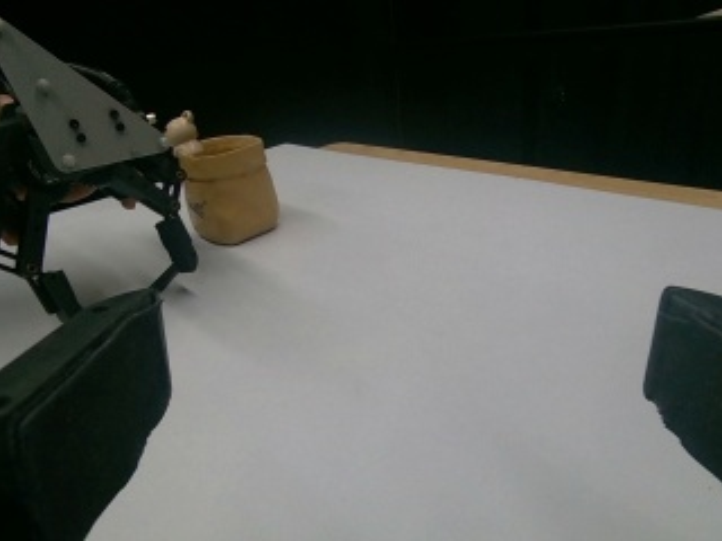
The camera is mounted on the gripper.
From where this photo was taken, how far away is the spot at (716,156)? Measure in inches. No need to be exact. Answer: 61
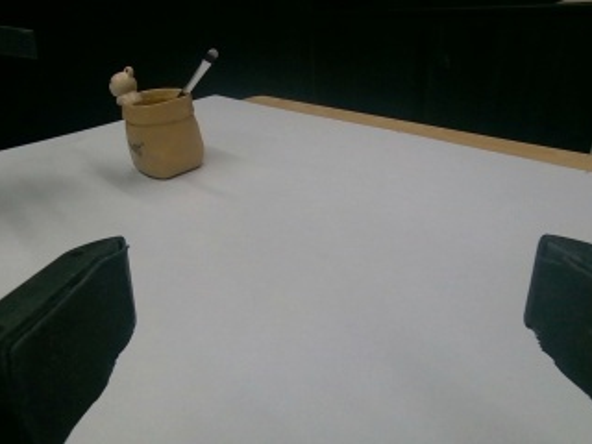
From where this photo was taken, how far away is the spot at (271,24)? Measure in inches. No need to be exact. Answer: 45
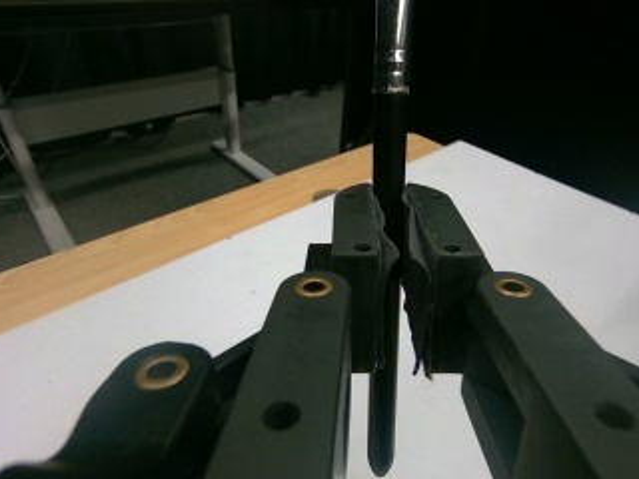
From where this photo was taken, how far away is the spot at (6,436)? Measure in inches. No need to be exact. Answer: 10
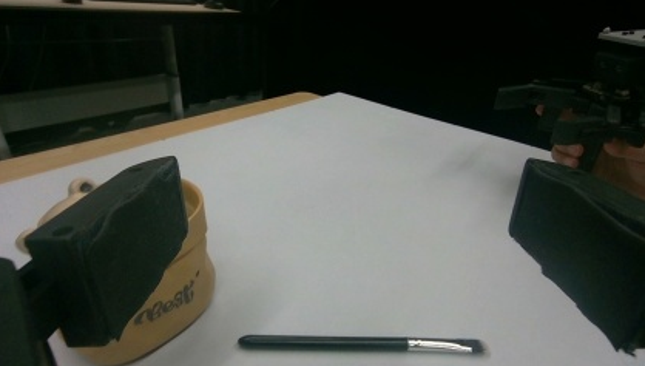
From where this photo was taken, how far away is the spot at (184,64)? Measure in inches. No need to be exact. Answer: 88
